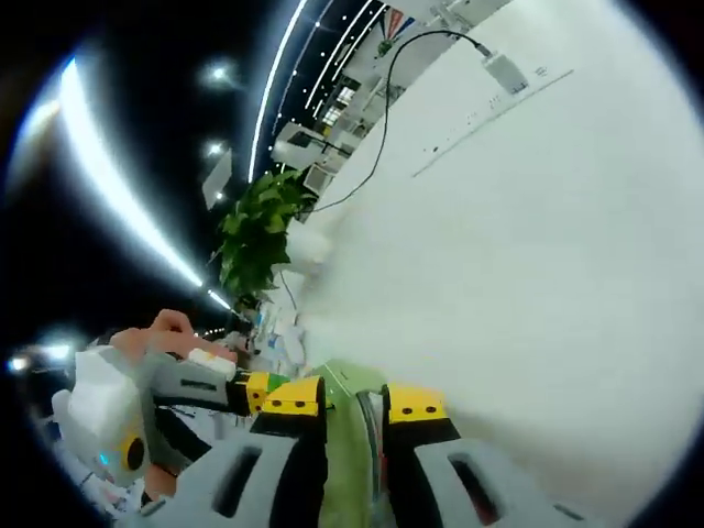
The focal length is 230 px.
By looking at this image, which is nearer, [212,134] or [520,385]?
[520,385]

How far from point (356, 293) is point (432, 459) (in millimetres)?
310

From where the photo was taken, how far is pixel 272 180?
1.837 feet

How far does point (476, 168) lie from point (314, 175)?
11.570 ft

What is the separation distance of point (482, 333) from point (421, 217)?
0.166m

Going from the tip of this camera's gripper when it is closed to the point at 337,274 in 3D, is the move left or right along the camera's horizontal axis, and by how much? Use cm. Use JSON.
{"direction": "left", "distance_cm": 6.9}

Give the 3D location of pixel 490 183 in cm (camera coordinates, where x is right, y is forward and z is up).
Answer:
(11.3, 17.8, 8.0)

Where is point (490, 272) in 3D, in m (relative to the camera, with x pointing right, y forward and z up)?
(0.091, 0.152, -0.001)

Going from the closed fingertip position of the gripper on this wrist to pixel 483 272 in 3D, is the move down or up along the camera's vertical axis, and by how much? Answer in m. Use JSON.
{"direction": "up", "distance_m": 0.055}

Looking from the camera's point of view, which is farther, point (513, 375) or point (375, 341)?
point (375, 341)

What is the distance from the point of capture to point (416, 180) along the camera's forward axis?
0.313 meters

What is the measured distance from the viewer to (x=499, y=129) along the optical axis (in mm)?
180

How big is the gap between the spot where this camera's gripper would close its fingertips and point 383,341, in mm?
118

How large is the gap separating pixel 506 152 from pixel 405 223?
0.161 metres

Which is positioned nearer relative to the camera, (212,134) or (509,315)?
(509,315)

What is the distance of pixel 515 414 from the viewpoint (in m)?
0.091

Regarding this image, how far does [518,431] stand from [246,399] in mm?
163

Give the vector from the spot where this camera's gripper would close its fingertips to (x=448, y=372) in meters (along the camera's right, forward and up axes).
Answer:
(0.050, 0.023, -0.019)

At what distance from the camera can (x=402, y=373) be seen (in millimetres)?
196

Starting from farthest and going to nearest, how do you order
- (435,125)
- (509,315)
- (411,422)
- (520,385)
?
(435,125) → (509,315) → (520,385) → (411,422)

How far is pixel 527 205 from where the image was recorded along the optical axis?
13.5cm

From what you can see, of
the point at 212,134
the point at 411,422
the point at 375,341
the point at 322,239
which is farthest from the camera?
the point at 212,134

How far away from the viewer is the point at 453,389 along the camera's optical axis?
13.9cm

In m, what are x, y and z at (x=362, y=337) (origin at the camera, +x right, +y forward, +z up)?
(-0.003, 0.289, -0.084)

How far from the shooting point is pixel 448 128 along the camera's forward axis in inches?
11.05

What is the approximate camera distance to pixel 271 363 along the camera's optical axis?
87.8 cm

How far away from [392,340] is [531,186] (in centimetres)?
19.3
